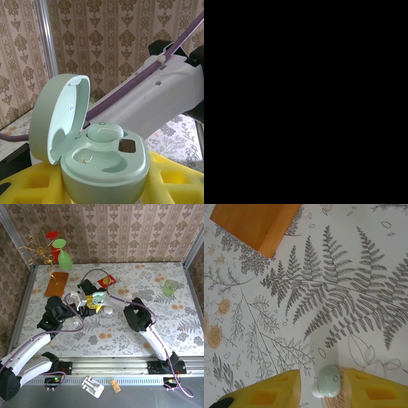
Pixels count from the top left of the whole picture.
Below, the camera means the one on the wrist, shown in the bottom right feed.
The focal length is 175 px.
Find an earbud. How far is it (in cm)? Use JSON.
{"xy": [327, 381], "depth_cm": 12.0}
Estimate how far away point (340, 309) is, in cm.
13.9
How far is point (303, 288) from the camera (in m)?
0.159
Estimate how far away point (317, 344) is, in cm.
14.4
